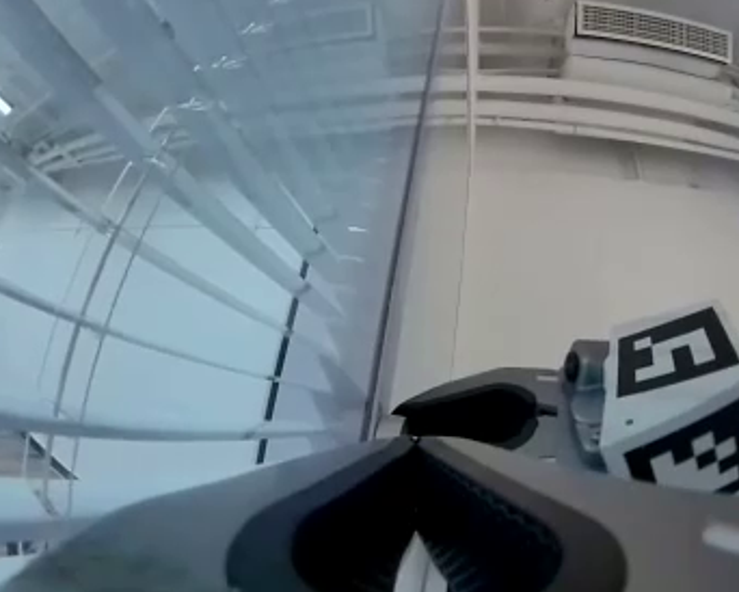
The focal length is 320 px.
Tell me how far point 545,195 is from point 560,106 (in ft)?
1.705

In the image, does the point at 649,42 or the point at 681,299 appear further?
the point at 681,299

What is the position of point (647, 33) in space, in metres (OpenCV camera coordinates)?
(1.373, -1.307, 0.982)

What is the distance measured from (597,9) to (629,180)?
1085 millimetres

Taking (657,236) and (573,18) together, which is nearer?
(573,18)

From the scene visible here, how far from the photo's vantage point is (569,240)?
1.563 metres

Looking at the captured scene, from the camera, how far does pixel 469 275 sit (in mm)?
1585

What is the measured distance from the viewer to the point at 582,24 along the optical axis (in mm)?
1072

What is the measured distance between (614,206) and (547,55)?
1030 millimetres

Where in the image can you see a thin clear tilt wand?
[433,143]

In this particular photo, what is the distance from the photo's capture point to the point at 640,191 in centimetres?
159.6

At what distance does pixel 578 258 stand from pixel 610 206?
0.470m

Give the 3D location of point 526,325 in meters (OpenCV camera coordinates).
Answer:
(0.746, 0.150, 1.456)

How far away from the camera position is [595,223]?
1.571 metres

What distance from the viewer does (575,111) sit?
141.6 centimetres

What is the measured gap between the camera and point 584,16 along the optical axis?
1045 mm

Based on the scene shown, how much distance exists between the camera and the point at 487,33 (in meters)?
1.511
